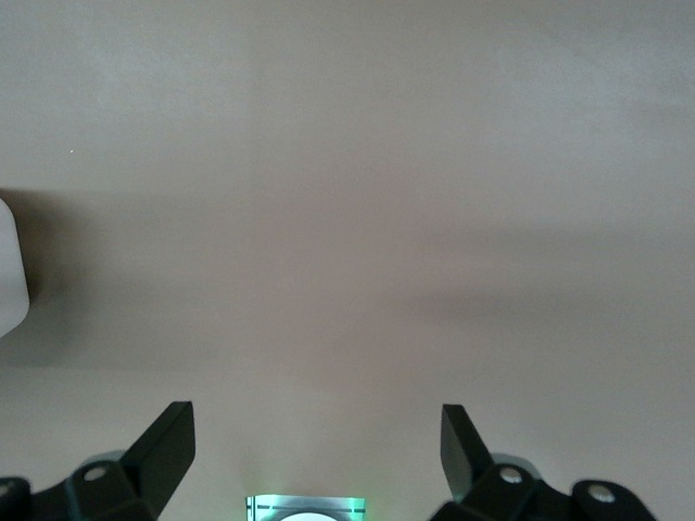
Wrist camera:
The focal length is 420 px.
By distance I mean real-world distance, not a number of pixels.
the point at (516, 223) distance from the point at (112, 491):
0.53m
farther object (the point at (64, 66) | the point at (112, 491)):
The point at (64, 66)
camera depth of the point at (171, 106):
0.50m
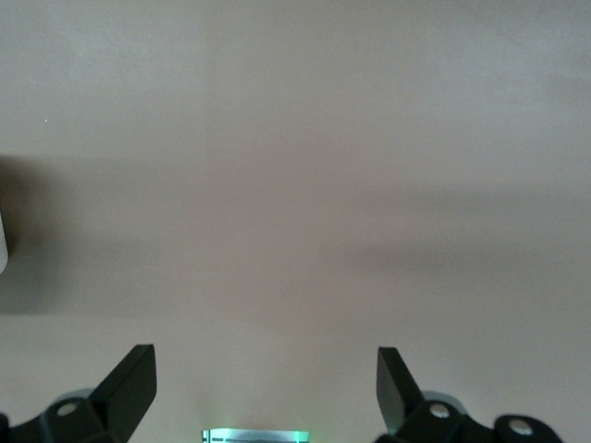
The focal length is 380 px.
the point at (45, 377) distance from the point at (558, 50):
0.93m
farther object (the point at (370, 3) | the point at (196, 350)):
The point at (196, 350)
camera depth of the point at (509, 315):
0.61m
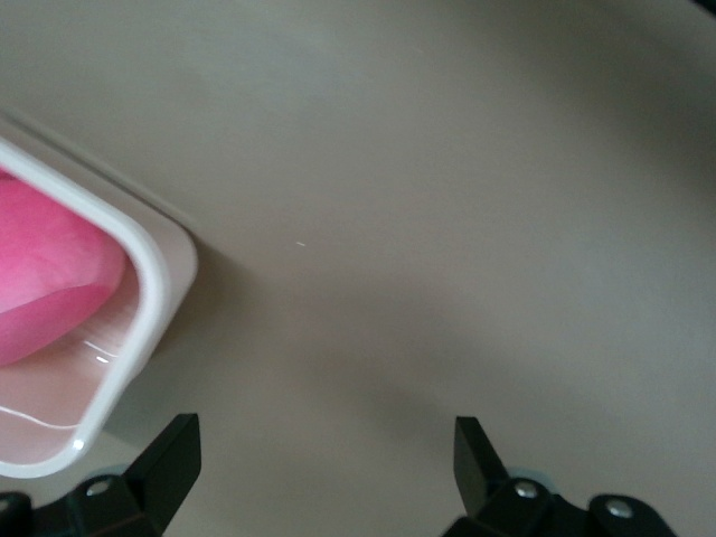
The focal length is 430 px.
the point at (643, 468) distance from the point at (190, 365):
0.52m
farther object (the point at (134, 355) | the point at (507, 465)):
The point at (507, 465)
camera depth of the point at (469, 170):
0.43m
